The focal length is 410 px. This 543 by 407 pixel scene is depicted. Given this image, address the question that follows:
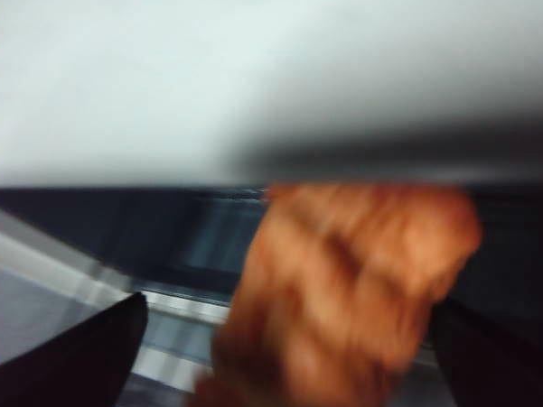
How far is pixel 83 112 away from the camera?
112 millimetres

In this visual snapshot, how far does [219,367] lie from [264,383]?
1.5 centimetres

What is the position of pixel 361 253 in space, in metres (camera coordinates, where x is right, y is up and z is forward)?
(0.027, -0.015, 0.119)

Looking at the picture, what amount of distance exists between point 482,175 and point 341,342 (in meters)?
0.056

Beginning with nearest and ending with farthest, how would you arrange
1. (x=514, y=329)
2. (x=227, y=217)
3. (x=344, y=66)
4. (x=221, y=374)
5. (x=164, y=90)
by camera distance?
(x=344, y=66) → (x=164, y=90) → (x=221, y=374) → (x=514, y=329) → (x=227, y=217)

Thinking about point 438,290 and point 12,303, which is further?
point 12,303

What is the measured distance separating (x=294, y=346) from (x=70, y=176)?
4.08 inches

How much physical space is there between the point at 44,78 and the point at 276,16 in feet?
0.224

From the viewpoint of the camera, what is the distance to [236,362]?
12.0 centimetres

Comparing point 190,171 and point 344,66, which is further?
point 190,171

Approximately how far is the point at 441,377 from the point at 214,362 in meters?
0.124

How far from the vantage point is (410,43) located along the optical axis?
6.6cm

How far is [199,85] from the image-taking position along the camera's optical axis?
90 mm

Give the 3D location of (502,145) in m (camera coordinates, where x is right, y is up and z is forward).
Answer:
(0.048, 0.012, 0.084)

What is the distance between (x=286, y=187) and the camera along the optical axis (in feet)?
0.447

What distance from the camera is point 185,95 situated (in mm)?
94

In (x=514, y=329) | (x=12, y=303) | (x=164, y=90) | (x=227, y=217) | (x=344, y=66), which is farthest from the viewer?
(x=12, y=303)

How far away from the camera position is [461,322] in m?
0.097

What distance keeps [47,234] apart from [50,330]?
169mm

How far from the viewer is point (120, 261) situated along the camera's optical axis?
0.934ft

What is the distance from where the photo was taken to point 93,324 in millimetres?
101

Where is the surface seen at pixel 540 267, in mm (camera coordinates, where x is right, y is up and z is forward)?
(132, -32, 197)
